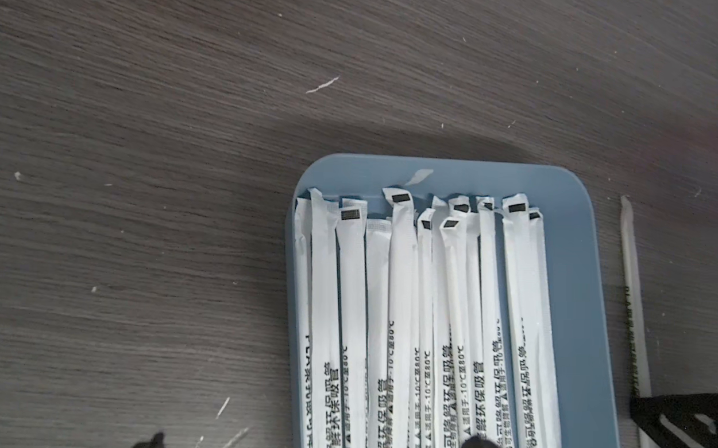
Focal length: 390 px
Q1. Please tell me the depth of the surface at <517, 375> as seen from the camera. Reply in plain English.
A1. It's about 254mm away.

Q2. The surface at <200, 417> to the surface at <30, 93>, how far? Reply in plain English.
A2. It comes to 165mm.

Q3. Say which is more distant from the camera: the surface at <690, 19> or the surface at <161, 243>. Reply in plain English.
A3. The surface at <690, 19> is further away.

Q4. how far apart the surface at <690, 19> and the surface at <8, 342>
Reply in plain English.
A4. Straight line: 580mm.

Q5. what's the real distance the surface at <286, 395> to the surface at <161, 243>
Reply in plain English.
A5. I'd say 98mm.

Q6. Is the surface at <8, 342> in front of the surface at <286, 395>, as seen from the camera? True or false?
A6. True

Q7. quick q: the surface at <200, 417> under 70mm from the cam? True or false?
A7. False

